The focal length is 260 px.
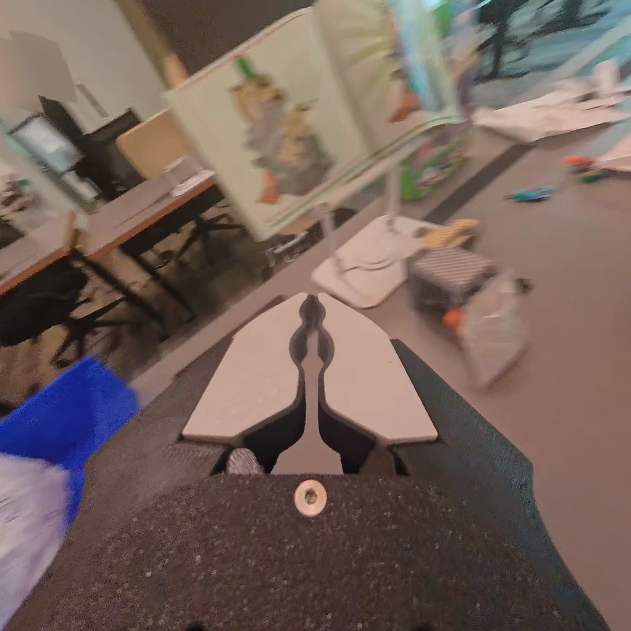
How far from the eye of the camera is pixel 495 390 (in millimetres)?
301

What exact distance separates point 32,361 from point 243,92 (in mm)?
3039

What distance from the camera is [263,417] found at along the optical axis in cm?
6.7

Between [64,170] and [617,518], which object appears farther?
[64,170]

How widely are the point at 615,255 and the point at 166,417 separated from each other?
527 mm

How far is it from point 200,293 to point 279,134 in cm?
184.9

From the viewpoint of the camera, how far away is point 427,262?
1.064 ft

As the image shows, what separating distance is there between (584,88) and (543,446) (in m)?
0.830

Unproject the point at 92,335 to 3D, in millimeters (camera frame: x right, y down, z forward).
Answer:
(-1774, 161, 2109)

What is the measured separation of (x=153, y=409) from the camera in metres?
0.069

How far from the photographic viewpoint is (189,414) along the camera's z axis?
6.8cm

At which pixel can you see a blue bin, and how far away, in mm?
(68, 409), 450 mm

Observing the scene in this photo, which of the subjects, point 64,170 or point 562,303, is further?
point 64,170

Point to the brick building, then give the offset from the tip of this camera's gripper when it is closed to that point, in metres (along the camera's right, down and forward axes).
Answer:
[450, 266], offset (0.158, -0.048, 0.164)

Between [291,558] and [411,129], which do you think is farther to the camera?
[411,129]

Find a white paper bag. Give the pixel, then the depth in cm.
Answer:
(491, 331), 27.3 cm

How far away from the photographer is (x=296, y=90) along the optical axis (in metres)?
0.307

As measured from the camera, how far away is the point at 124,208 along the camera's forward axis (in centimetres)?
152.5

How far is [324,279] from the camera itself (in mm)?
510

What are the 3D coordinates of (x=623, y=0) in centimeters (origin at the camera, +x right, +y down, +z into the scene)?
(301.0, -307.5, 258.7)
